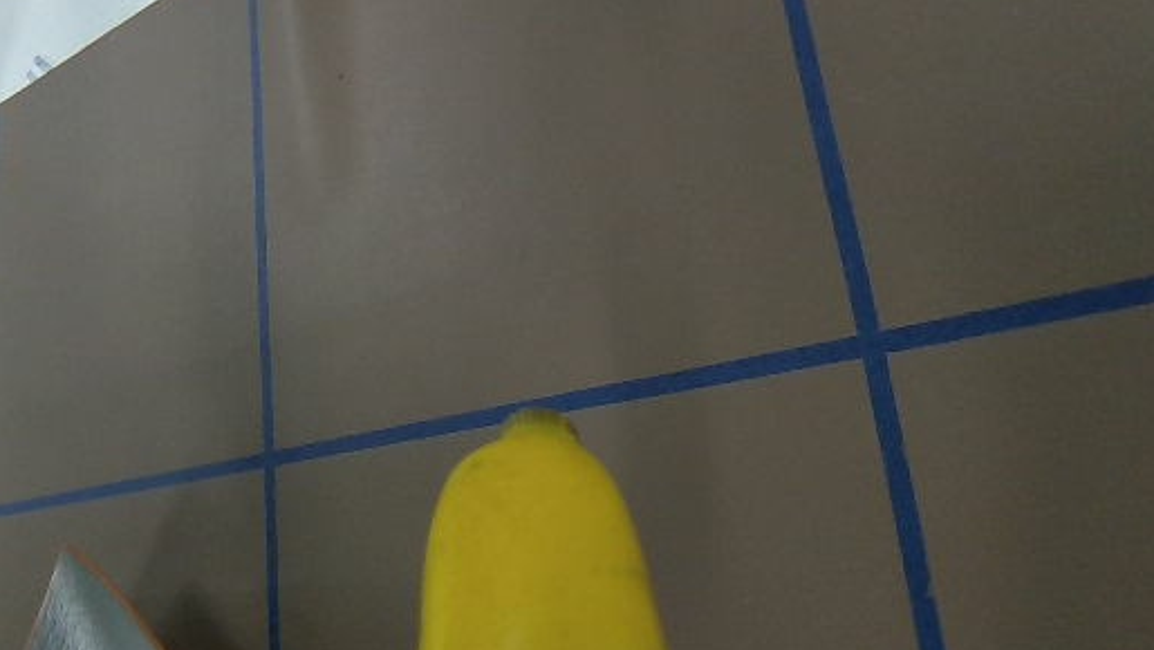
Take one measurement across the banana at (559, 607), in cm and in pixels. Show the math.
Real size: about 3.4 cm
Opposite edges: (422, 607), (655, 607)
Size in the image = 655 - 422 = 233 px
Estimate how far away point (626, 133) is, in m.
0.550
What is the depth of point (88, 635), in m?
0.684
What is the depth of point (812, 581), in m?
0.451
